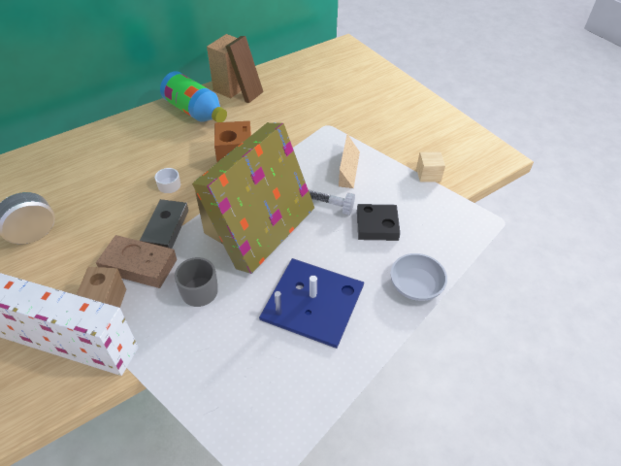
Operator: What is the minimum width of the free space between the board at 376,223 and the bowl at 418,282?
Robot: Approx. 5 cm.
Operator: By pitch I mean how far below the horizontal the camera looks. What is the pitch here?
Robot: Approx. 49 degrees.
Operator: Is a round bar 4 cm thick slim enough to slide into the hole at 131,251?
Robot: Nope.
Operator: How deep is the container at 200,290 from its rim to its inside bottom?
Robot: Approx. 5 cm.
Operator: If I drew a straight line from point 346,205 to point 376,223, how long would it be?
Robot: Approx. 6 cm.
